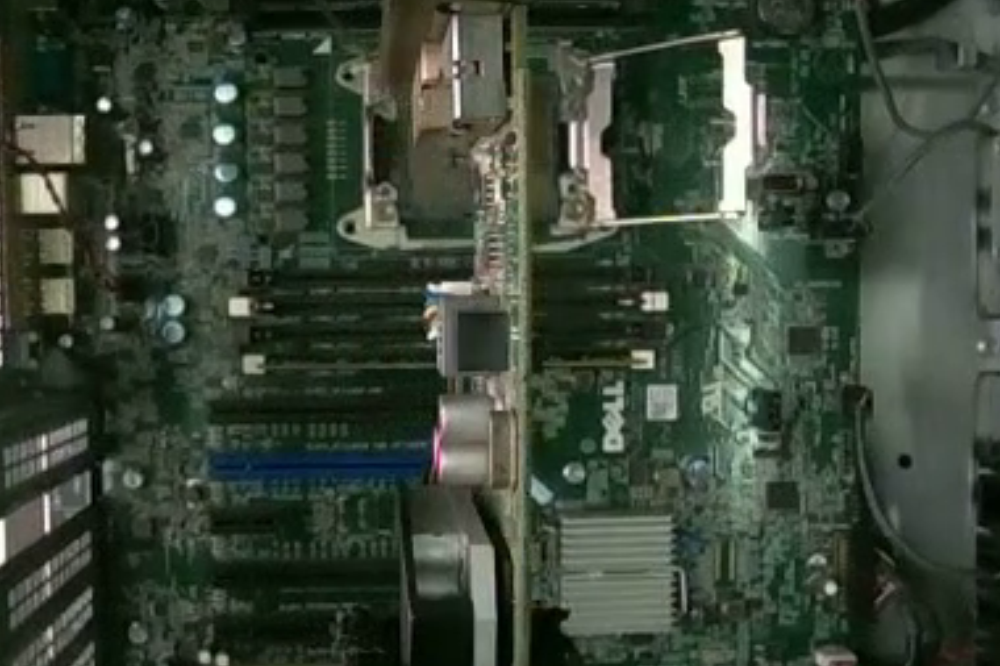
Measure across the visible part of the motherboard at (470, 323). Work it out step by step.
Real span ≈ 29.9 cm
Opposite edges: (43, 328), (854, 320)
Span in the image = sqrt((854 - 43)^2 + (328 - 320)^2) = 811 px
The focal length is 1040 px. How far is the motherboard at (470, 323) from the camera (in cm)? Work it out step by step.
Distance from the camera = focal length * real span / span in the image = 1040 * 29.9 / 811 = 38.3 cm
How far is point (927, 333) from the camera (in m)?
0.401
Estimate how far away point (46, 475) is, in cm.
32.8
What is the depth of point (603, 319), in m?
0.382
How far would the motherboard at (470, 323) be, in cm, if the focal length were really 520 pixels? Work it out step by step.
Distance from the camera = focal length * real span / span in the image = 520 * 29.9 / 811 = 19.2 cm
